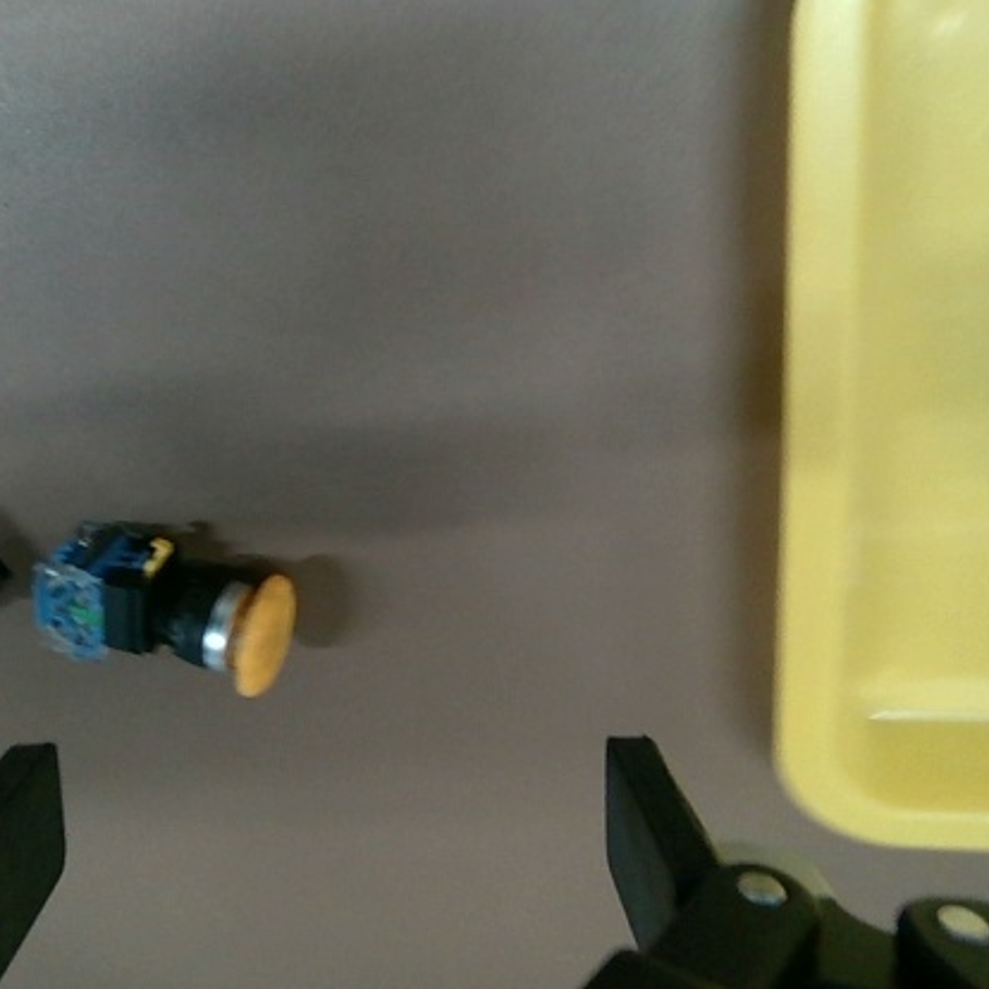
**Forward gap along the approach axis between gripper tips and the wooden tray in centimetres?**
not in frame

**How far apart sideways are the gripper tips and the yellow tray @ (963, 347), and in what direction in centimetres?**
15.6 cm right

